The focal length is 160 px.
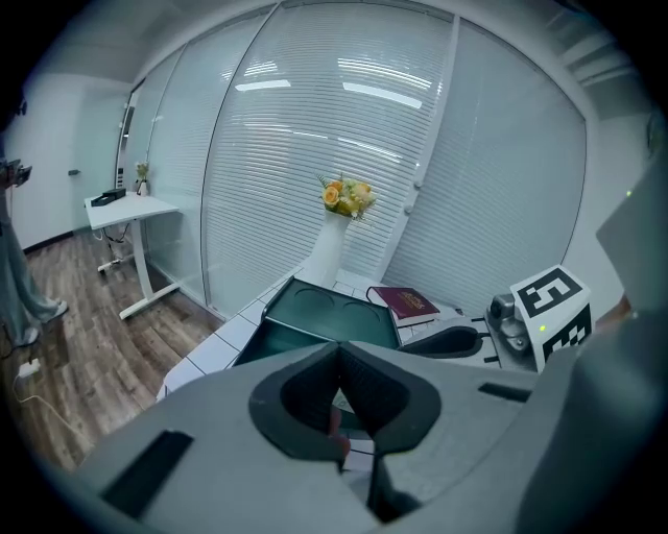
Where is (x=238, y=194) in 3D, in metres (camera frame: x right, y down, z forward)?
(-0.507, -0.378, 0.708)

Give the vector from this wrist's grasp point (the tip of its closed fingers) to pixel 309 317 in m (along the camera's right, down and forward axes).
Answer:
(-0.054, 0.038, 0.161)

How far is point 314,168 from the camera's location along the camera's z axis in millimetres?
606

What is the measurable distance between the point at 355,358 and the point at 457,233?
2.418ft

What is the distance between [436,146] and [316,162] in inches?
19.76

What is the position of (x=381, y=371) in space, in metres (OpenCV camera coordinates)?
(0.021, 0.048, 0.063)

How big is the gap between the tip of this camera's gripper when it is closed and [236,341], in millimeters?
240

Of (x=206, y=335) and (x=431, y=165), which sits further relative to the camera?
(x=206, y=335)

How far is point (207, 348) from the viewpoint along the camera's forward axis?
20.3 cm

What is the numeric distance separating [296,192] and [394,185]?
1.359 ft

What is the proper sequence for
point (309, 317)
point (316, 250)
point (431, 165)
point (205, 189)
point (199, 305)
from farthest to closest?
point (199, 305), point (205, 189), point (431, 165), point (316, 250), point (309, 317)

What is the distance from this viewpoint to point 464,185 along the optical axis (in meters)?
0.501

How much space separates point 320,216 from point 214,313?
3.850 feet

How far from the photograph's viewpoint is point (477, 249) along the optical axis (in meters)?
0.571

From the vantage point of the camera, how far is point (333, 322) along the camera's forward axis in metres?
0.277

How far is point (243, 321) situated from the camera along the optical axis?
284 mm

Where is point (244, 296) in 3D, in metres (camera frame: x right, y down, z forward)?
(-0.585, 0.197, 0.928)

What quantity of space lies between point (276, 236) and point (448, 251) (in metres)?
0.805

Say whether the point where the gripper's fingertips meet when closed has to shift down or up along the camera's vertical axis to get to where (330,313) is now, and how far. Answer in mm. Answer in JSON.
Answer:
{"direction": "down", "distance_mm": 38}

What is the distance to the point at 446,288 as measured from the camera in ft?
2.169

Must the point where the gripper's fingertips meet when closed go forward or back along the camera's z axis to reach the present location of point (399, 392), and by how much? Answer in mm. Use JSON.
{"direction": "back", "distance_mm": 57}

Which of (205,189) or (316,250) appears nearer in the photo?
(316,250)

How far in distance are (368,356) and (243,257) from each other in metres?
0.928

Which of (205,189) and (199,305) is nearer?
(205,189)

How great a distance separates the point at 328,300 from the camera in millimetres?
333

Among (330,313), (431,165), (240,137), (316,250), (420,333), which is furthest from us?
(240,137)

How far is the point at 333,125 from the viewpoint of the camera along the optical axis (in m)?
0.527
